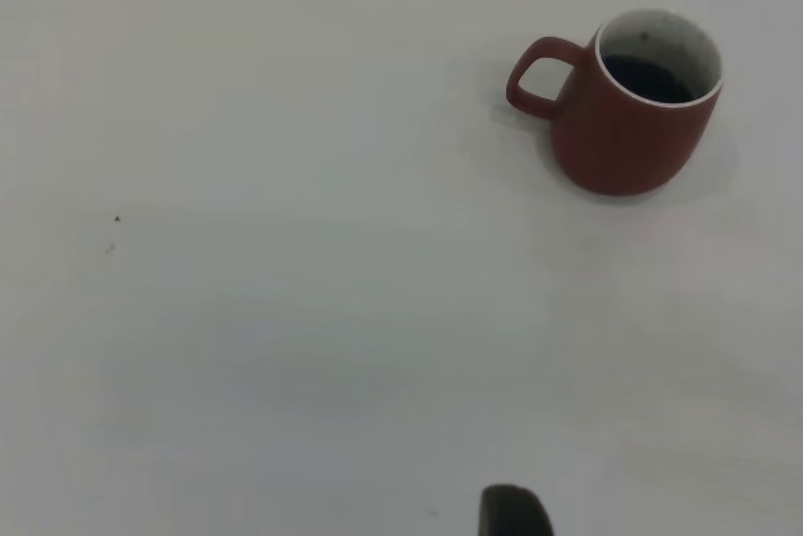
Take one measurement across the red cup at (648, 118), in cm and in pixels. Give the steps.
True span ≈ 9.8 cm
Edge pixels: (589, 44), (684, 163)
Apparent span = √((684 − 589)² + (163 − 44)²) = 152 px
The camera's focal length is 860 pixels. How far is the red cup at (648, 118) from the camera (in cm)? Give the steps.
Depth = focal length × true span / apparent span = 860 × 9.8 / 152 = 55.4 cm
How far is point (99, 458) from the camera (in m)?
0.480
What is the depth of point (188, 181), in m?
0.560
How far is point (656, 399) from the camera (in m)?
0.517
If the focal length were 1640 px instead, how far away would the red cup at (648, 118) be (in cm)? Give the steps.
Depth = focal length × true span / apparent span = 1640 × 9.8 / 152 = 105.7 cm
